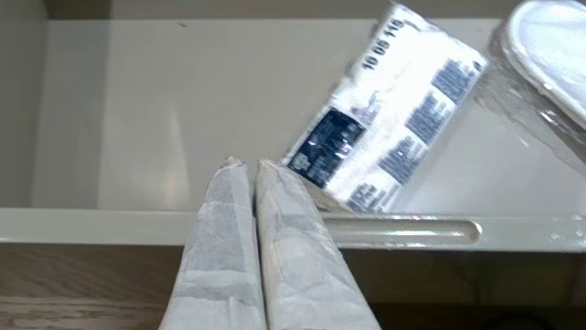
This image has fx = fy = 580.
(1) What's the distance from my viewpoint to the white printed packet @ <386, 117>?
Solution: 50.6 cm
(2) What's the distance from my viewpoint to pixel <29, 36>?
Solution: 48.8 cm
(3) What's the distance from my viewpoint to pixel <481, 174>?
Solution: 53.8 cm
(4) What's the distance from my viewpoint to pixel <108, 158>?
Solution: 50.3 cm
(5) What's the distance from my viewpoint to pixel <451, 79>?
Solution: 52.6 cm
(6) What's the distance from my viewpoint to pixel <400, 246>?
Solution: 29.1 cm
